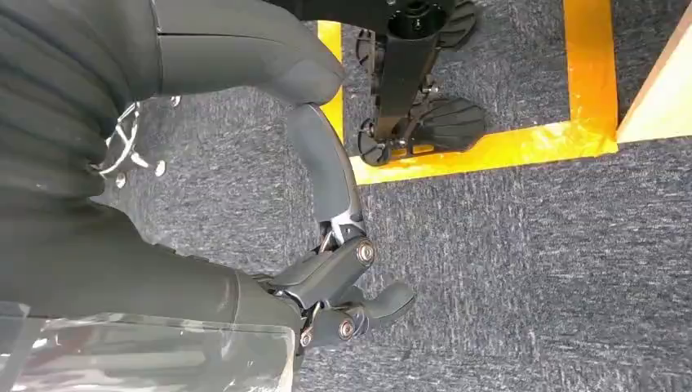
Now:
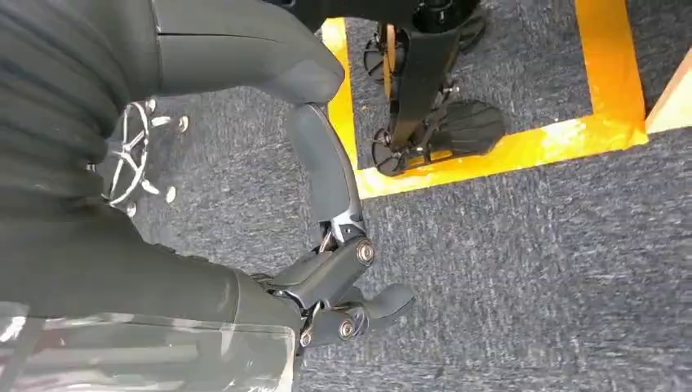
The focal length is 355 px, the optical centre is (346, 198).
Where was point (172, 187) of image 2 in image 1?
[162, 161]
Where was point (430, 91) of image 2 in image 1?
[410, 90]
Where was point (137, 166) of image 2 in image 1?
[127, 138]
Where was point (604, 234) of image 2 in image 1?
[568, 236]
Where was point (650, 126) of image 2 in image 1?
[621, 135]
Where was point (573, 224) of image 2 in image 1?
[541, 224]
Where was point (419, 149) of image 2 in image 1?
[401, 142]
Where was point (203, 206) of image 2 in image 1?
[191, 182]
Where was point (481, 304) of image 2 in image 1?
[450, 294]
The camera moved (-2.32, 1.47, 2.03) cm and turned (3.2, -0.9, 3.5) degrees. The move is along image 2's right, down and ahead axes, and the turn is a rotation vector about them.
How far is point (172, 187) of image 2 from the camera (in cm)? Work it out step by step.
Match in image 1: (162, 161)
Lens distortion: small
With the camera's turn undone = (162, 161) rotated by (-3.2, 0.9, -3.5) degrees = (168, 192)
Parallax in y = 192 − 187 = 5 px, too small to triangulate
Estimated depth ≈ 109.1 cm
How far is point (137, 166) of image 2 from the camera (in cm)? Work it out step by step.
Match in image 1: (127, 138)
Lens distortion: small
With the camera's turn undone = (127, 138) rotated by (-3.2, 0.9, -3.5) degrees = (133, 172)
Parallax in y = 172 − 166 = 6 px, too small to triangulate
Estimated depth ≈ 115.7 cm
